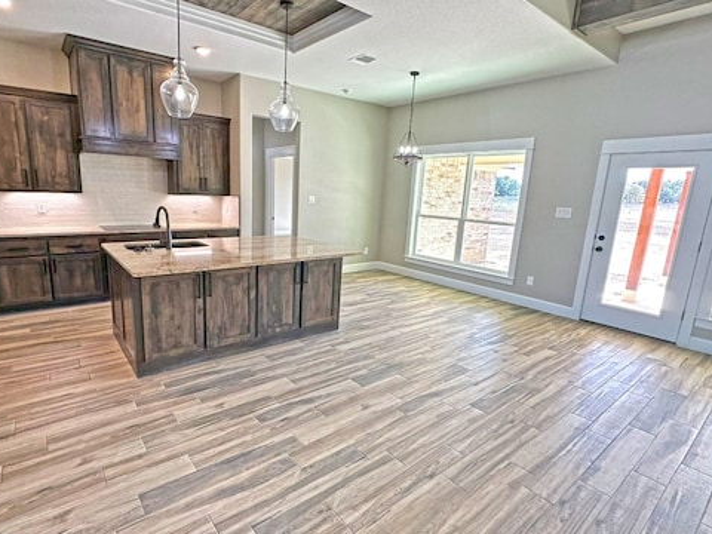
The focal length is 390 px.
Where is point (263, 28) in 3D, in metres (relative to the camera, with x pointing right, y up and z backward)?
(-0.94, 2.38, -3.85)

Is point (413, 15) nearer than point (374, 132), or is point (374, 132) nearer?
point (413, 15)

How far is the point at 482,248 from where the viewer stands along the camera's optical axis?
235 inches

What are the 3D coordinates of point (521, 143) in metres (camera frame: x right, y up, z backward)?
(2.05, 1.57, -5.27)

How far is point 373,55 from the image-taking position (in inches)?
166

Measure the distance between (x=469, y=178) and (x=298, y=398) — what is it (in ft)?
14.6

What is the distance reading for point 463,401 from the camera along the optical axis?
2880 millimetres

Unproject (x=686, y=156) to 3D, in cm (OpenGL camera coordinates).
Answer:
(309, 105, -414)

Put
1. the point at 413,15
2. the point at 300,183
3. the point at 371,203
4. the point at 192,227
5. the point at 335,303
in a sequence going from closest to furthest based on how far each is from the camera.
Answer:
the point at 413,15
the point at 335,303
the point at 192,227
the point at 300,183
the point at 371,203

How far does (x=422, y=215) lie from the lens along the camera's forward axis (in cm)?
666

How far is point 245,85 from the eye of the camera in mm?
5031

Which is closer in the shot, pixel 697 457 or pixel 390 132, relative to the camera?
pixel 697 457

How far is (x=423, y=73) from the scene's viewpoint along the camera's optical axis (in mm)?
4813

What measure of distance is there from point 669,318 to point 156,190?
19.9 ft

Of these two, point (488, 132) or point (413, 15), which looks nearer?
point (413, 15)

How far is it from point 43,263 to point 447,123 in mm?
5538

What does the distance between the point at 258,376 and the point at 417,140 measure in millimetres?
4789

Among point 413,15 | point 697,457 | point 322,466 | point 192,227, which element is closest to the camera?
point 322,466

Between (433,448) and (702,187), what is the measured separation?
3728mm

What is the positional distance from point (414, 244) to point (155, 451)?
5390mm

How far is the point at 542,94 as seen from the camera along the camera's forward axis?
5.03 m

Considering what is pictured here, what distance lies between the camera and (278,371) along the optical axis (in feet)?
10.1

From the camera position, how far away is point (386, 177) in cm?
706
